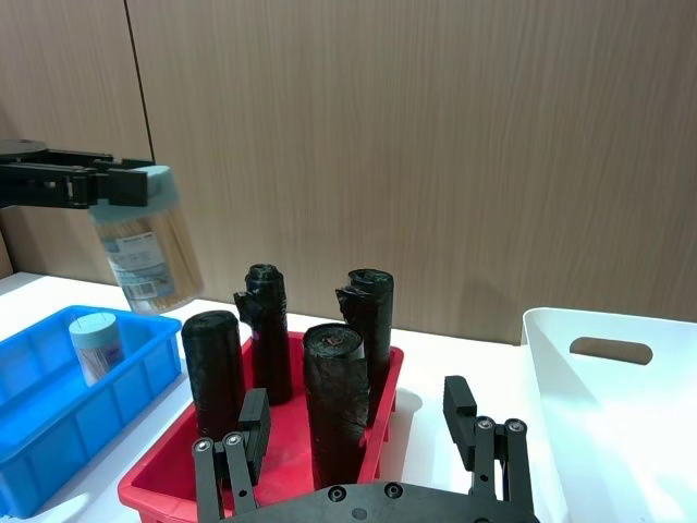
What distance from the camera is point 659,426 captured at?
448mm

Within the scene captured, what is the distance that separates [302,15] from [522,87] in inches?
11.17

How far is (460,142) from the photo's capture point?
0.533 m

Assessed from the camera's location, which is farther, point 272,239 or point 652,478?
point 272,239

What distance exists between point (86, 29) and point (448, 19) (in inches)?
20.70

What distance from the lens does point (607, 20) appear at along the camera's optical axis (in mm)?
446

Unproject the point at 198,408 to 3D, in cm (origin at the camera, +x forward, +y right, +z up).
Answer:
(35.3, -12.2, -12.1)

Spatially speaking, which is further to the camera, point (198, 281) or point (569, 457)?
point (569, 457)

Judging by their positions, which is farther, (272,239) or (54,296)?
(54,296)

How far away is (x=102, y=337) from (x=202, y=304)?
0.820 feet

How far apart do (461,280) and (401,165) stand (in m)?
0.180

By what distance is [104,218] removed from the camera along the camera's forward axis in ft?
0.760

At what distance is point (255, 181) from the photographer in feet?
2.097

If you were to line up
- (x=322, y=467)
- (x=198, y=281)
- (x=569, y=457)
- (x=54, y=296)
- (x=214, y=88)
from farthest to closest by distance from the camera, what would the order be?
(x=54, y=296), (x=214, y=88), (x=569, y=457), (x=322, y=467), (x=198, y=281)

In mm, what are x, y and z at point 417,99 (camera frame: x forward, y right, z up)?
(531, 88, 201)

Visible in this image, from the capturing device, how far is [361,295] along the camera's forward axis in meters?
0.411

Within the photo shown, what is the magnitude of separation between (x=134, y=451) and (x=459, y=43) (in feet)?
1.863

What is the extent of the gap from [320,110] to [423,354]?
359 millimetres

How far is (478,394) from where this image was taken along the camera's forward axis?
511 mm

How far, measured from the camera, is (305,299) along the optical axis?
0.688m

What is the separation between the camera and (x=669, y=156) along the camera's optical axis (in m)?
0.472

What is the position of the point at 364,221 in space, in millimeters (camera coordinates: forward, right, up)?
(610, 25, 57)

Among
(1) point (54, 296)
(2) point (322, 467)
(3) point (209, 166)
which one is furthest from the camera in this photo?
(1) point (54, 296)
